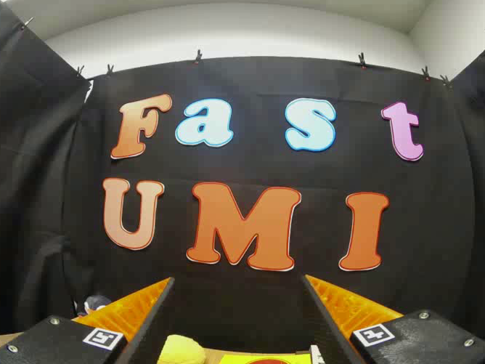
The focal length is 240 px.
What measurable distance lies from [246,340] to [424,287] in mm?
690

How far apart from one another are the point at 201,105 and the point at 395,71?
3.124 ft

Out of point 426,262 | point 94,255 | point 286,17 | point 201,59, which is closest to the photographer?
point 426,262

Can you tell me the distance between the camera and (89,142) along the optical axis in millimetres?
987

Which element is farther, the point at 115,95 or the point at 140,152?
the point at 115,95

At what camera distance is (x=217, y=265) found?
756 mm

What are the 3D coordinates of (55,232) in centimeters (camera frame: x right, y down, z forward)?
(-85.3, 26.2, 81.4)

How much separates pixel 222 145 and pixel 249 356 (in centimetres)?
83.2

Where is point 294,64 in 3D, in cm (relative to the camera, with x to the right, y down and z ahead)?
(23.8, -61.5, 94.6)

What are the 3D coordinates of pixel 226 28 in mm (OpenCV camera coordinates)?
(-102, -1179, 1283)

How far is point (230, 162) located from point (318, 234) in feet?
1.374

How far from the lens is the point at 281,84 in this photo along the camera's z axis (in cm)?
92.0

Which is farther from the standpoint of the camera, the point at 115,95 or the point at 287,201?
the point at 115,95

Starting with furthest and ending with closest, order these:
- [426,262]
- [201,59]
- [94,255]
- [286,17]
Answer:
[286,17], [201,59], [94,255], [426,262]

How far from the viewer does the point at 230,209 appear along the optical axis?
31.44 inches

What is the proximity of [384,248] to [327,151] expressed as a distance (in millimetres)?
443

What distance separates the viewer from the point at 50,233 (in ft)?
2.605

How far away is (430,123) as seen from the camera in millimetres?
766

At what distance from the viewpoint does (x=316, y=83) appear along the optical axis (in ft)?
2.950

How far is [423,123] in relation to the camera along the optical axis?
0.772 meters

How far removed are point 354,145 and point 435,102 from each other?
22.41 inches

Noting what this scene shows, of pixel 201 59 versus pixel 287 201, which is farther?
pixel 201 59

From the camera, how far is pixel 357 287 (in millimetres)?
658
